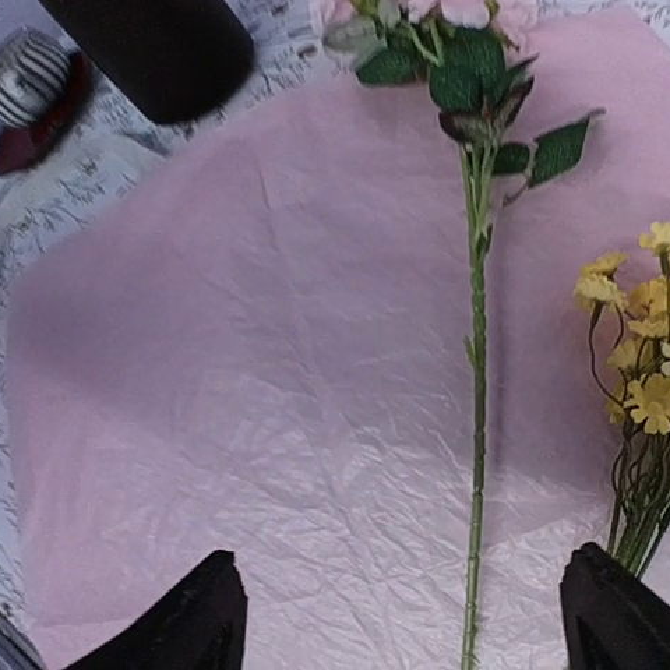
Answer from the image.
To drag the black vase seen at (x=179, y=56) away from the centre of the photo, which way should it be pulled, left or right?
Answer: left
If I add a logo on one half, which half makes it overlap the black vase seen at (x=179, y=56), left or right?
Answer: left
